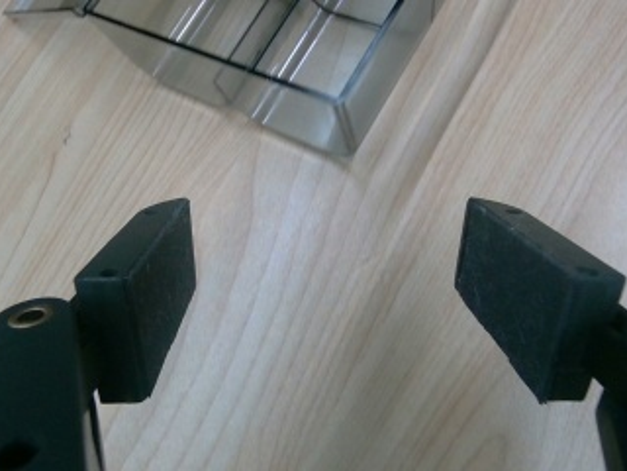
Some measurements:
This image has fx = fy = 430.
From the viewpoint of this photo, the box located at column 343, row 118 is 143 mm away.
The spot at pixel column 281, row 252 appears at a camera distance of 167 mm.
Between the spot at pixel column 220, row 59 and the spot at pixel column 506, row 236, the lens is nearest to the spot at pixel column 506, row 236.
The camera sees the spot at pixel column 243, row 334 at a depth of 161 mm.
The spot at pixel column 304, row 232 has a depth from the camera of 167 mm.
The distance between the lens and the spot at pixel column 510, row 106 is 162 mm.
The estimated depth of the spot at pixel column 396, row 344 from the camera is 148 mm.
